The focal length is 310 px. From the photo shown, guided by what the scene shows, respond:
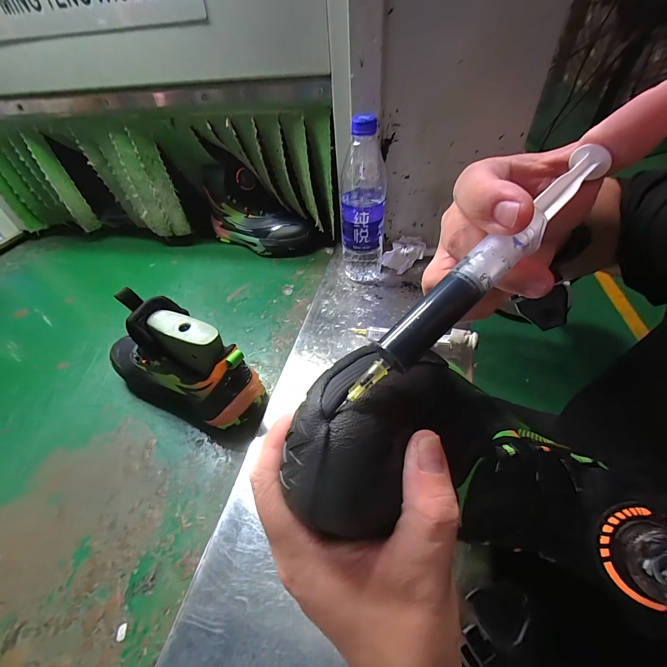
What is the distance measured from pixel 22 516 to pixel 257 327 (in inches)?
13.46

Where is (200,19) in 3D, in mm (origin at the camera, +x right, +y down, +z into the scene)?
(-177, -417, 410)

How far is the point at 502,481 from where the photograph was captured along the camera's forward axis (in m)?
0.15

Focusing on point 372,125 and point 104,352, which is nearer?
point 372,125

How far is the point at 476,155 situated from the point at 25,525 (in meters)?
0.72

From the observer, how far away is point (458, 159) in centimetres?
46.8

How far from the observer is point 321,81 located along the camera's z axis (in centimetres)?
43.8

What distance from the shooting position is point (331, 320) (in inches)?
18.27

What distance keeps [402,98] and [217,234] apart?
47.5cm

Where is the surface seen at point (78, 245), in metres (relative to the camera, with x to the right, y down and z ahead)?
(-0.633, -0.218, 0.767)

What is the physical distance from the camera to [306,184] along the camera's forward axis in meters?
0.56

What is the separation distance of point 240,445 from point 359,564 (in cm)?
27.8

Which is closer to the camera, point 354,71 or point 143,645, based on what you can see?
point 143,645

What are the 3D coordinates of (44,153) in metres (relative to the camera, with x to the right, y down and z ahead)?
(-0.585, -0.364, 0.625)

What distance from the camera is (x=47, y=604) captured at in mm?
276

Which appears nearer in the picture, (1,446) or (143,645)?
(143,645)

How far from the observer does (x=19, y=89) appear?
553mm

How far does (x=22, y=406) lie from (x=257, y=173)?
0.53m

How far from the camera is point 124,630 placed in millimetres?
260

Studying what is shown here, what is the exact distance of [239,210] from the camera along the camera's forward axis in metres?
0.65

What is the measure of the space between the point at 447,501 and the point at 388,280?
443 mm

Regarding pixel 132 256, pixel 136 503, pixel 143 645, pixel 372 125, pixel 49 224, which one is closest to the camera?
pixel 143 645

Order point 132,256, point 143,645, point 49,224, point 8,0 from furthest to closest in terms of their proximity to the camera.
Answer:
1. point 49,224
2. point 132,256
3. point 8,0
4. point 143,645
